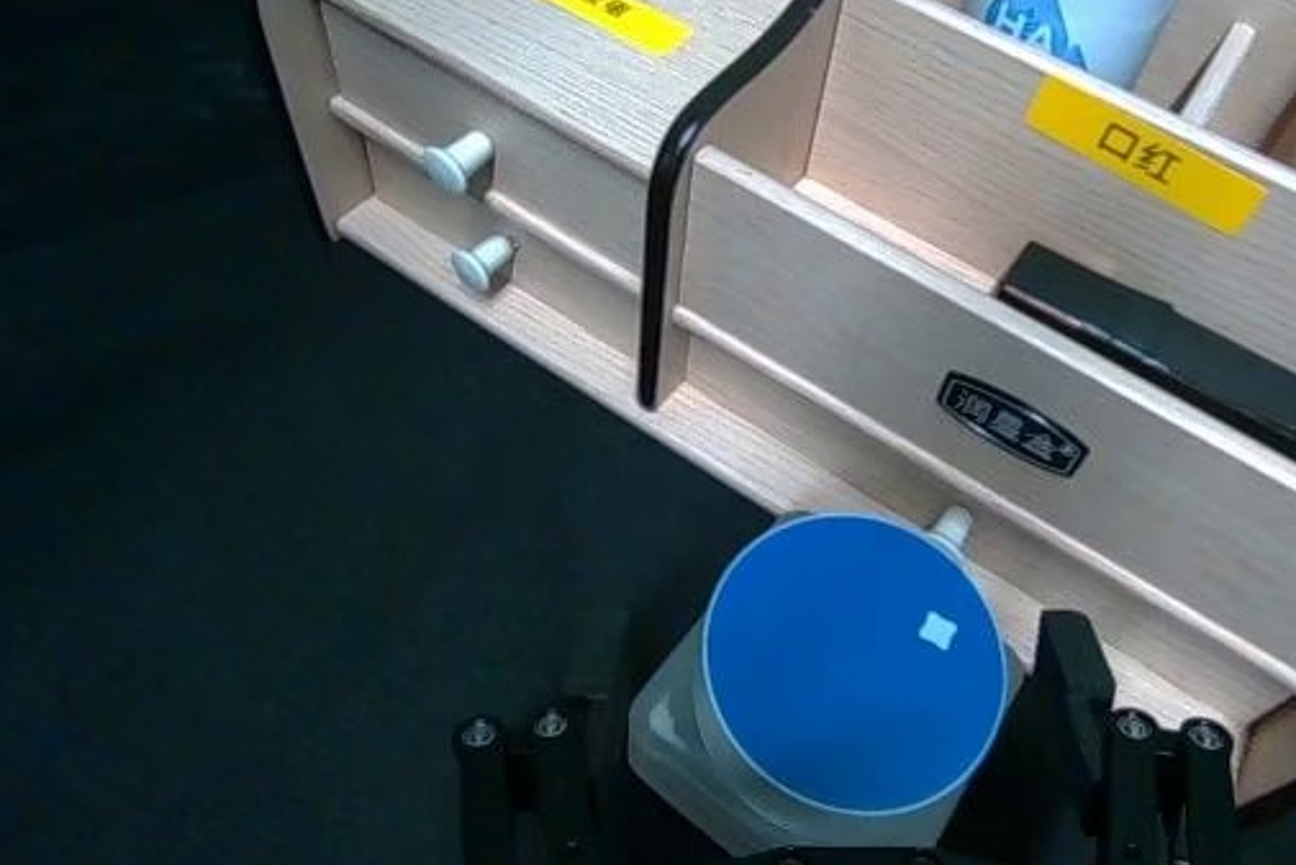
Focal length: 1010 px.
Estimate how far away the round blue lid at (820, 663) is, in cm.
17.6
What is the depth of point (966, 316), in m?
0.184
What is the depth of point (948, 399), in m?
0.199
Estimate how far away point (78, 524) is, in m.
0.224
